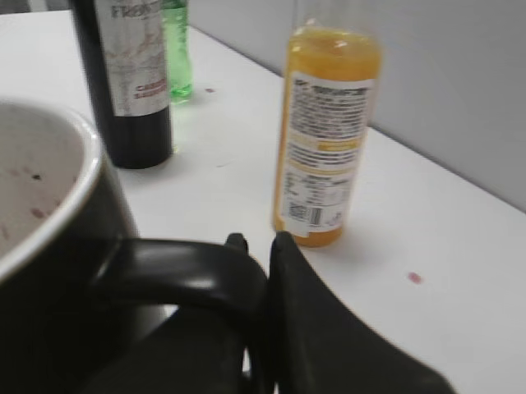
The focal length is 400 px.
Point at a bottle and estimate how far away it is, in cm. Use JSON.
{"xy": [334, 57], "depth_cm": 19.8}
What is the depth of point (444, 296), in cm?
23.8
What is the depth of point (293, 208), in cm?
24.8
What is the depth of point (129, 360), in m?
0.063
